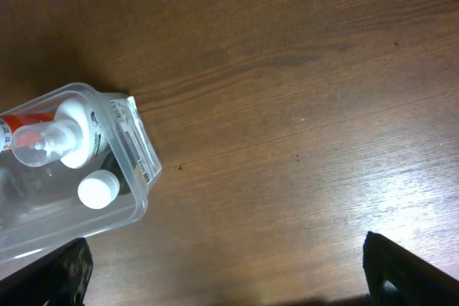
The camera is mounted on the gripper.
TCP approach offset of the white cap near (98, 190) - 12.5 centimetres
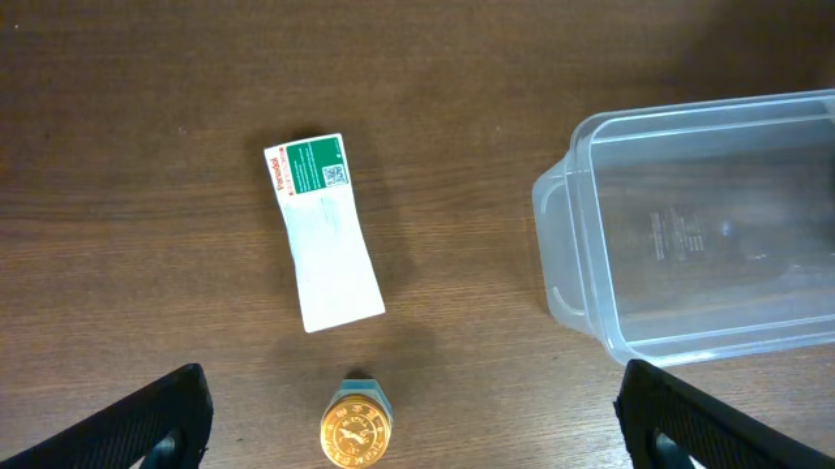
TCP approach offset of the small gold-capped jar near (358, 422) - 9.3 centimetres
